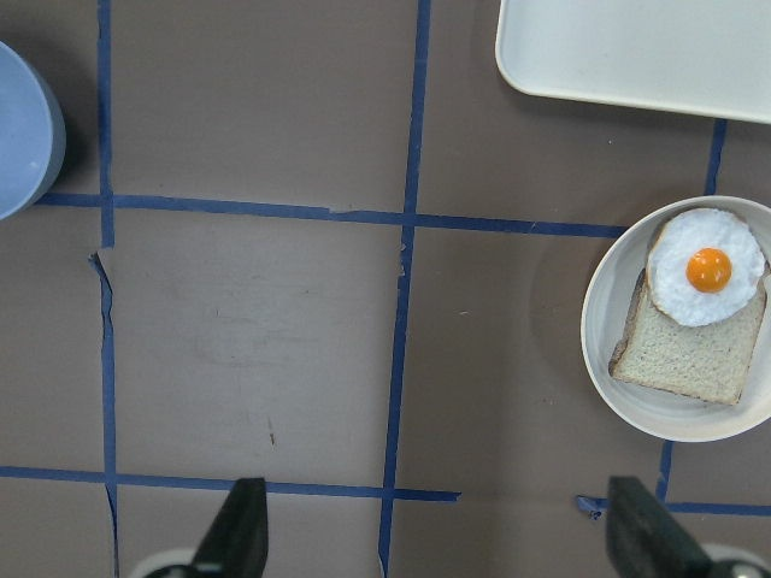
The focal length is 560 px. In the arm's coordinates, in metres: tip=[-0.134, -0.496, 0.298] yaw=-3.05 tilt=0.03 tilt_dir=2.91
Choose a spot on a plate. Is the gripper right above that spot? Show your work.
Plate: pixel (670, 416)
Spot straight below the gripper: (397, 317)
Offset right in the image ≈ 0.224 m
Offset up in the image ≈ -0.087 m
Image right, in the arm's axes = (cos(yaw), sin(yaw)) = (cos(-3.05), sin(-3.05)) = (-0.996, -0.091)
Image up, in the arm's axes = (-sin(yaw), cos(yaw)) = (0.091, -0.996)
Move = offset right × image right + offset up × image up = 0.224 × (-0.996, -0.091) + (-0.087) × (0.091, -0.996) = (-0.231, 0.066) m
Target = tip + move = (-0.134, -0.496) + (-0.231, 0.066) = (-0.365, -0.430) m
Distance to move = √((-0.231)² + 0.066²) = 0.240 m
Lined up (within 0.02 m)? 0.240 ≥ 0.02, so no
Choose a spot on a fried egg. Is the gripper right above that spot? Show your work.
Fried egg: pixel (705, 258)
Spot straight below the gripper: (397, 317)
Offset right in the image ≈ 0.233 m
Offset up in the image ≈ 0.045 m
Image right, in the arm's axes = (cos(yaw), sin(yaw)) = (cos(-3.05), sin(-3.05)) = (-0.996, -0.091)
Image up, in the arm's axes = (-sin(yaw), cos(yaw)) = (0.091, -0.996)
Move = offset right × image right + offset up × image up = 0.233 × (-0.996, -0.091) + 0.045 × (0.091, -0.996) = (-0.228, -0.066) m
Target = tip + move = (-0.134, -0.496) + (-0.228, -0.066) = (-0.362, -0.562) m
Distance to move = √((-0.228)² + (-0.066)²) = 0.237 m
Lined up (within 0.02 m)? 0.237 ≥ 0.02, so no
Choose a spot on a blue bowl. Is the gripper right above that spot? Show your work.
Blue bowl: pixel (33, 139)
Spot straight below the gripper: (397, 317)
Offset right in the image ≈ -0.276 m
Offset up in the image ≈ 0.147 m
Image right, in the arm's axes = (cos(yaw), sin(yaw)) = (cos(-3.05), sin(-3.05)) = (-0.996, -0.091)
Image up, in the arm's axes = (-sin(yaw), cos(yaw)) = (0.091, -0.996)
Move = offset right × image right + offset up × image up = -0.276 × (-0.996, -0.091) + 0.147 × (0.091, -0.996) = (0.288, -0.121) m
Target = tip + move = (-0.134, -0.496) + (0.288, -0.121) = (0.154, -0.617) m
Distance to move = √(0.288² + (-0.121)²) = 0.312 m
Lined up (within 0.02 m)? 0.312 ≥ 0.02, so no
